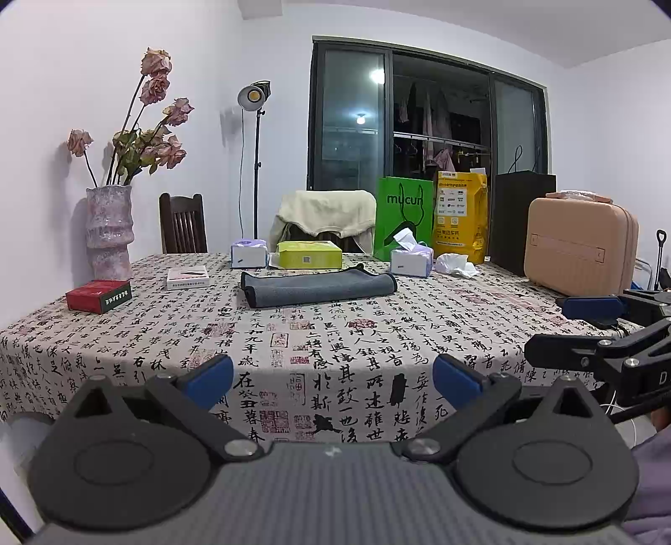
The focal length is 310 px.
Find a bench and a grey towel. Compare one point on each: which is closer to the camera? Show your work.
Bench: at (336, 348), depth: about 40.0 cm
Grey towel: at (319, 287), depth: about 57.9 cm
Comparison: 40.0 < 57.9
Answer: bench
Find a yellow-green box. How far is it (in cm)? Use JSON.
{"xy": [309, 253], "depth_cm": 85.0}
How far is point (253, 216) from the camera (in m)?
2.156
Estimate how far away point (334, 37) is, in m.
2.049
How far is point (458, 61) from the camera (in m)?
2.196
